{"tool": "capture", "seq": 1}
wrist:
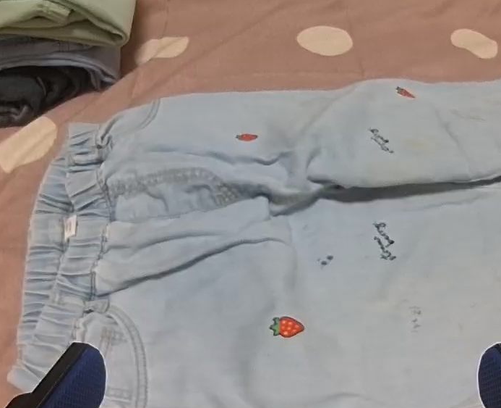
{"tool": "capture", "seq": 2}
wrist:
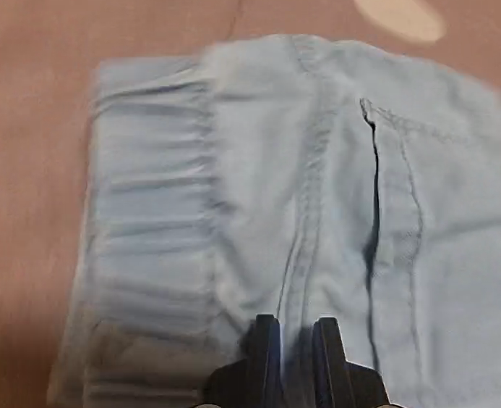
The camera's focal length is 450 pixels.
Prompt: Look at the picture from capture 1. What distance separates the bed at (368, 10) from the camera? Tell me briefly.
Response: From where the picture was taken, the bed at (368, 10) is about 52.2 centimetres away.

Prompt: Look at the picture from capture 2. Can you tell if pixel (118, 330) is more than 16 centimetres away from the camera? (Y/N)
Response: N

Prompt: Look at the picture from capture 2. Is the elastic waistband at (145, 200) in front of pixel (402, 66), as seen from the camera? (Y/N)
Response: Y

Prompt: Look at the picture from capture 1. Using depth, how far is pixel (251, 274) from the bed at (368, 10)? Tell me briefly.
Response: A straight line from pixel (251, 274) to the bed at (368, 10) would be 40.4 centimetres long.

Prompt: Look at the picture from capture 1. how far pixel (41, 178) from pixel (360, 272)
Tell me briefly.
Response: Pixel (41, 178) and pixel (360, 272) sit about 26.9 centimetres from each other.

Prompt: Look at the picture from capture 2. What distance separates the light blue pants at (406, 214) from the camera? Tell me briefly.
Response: The light blue pants at (406, 214) appears at a camera distance of 14.1 centimetres.

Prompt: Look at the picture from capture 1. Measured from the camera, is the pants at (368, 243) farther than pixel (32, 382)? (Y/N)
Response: Y

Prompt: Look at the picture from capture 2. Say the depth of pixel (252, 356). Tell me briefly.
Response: The estimated depth of pixel (252, 356) from the camera is 10.0 centimetres.

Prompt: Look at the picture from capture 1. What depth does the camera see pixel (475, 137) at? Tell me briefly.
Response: Looking through the camera, pixel (475, 137) is about 34.9 centimetres away.

